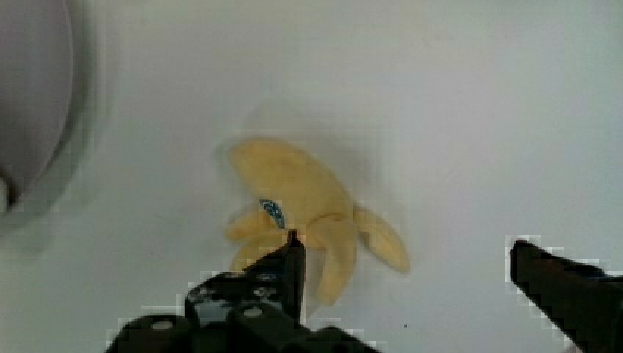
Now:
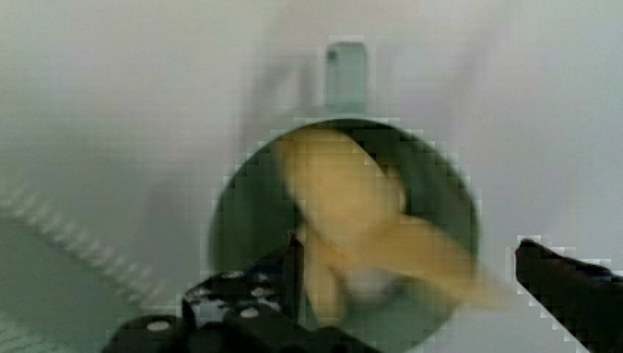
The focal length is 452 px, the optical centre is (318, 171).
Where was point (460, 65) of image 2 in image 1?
out of view
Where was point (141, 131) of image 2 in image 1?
out of view
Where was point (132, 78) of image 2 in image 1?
out of view
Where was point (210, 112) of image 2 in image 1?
out of view
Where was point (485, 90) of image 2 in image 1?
out of view
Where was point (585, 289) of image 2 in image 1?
on the gripper
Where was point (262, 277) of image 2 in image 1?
on the gripper
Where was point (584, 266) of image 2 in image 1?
on the gripper
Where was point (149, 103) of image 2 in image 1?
out of view
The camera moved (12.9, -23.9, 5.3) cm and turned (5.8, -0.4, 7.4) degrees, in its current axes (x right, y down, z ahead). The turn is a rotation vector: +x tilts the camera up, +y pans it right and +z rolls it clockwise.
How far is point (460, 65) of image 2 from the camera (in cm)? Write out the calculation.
In image 1: out of view, so can't triangulate
Depth by eye ≈ 27.0 cm
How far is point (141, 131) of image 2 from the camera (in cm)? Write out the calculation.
In image 1: out of view, so can't triangulate
Depth by eye ≈ 27.8 cm
